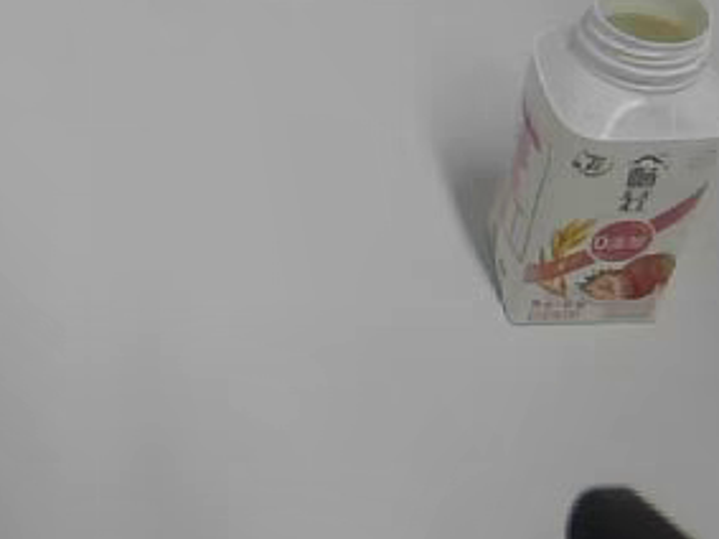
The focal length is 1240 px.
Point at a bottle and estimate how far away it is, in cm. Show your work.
Position in the image: (618, 158)
Edge pixels: (518, 136), (713, 184)
Apparent size = √((713 − 518)² + (184 − 136)²) = 201 px
Actual size ≈ 6.0 cm
Depth = focal length × actual size ÷ apparent size = 1240 × 6.0 ÷ 201 = 37.0 cm
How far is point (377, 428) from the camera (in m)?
0.411
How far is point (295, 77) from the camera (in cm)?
52.9
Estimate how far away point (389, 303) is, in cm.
44.7
